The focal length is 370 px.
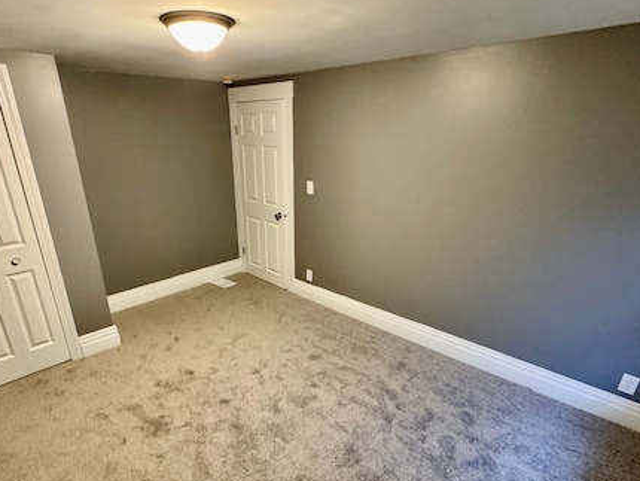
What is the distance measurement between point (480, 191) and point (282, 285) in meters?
2.36

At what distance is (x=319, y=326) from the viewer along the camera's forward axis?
346cm

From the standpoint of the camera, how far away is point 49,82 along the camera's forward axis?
2.51 metres

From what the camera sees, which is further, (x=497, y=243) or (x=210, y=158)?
(x=210, y=158)

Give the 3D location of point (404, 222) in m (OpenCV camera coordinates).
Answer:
(0.68, -0.12, 3.20)

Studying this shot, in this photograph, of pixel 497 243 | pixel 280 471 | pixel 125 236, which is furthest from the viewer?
pixel 125 236

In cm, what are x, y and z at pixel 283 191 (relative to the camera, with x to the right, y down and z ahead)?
(-41, -48, 396)

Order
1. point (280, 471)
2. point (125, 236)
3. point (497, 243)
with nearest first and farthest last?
1. point (280, 471)
2. point (497, 243)
3. point (125, 236)

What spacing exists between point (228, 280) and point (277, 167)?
1516mm

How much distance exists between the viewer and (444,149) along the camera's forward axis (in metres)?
2.88

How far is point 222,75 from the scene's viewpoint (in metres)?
3.69

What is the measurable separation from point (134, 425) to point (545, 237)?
2.91m

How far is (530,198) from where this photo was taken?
2544 mm

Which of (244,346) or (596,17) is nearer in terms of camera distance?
(596,17)

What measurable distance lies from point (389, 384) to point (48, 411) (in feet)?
7.82

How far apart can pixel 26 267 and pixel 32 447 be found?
1259 mm

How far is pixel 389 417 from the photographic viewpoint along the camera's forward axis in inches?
91.5

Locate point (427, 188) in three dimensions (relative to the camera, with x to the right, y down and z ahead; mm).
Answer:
(815, -372, 3008)

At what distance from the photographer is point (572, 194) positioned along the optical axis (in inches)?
93.8

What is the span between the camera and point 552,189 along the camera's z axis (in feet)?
8.04

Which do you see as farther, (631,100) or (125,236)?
(125,236)

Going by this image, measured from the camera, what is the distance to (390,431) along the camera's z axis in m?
2.21

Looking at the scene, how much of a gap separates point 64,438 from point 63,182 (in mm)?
1788
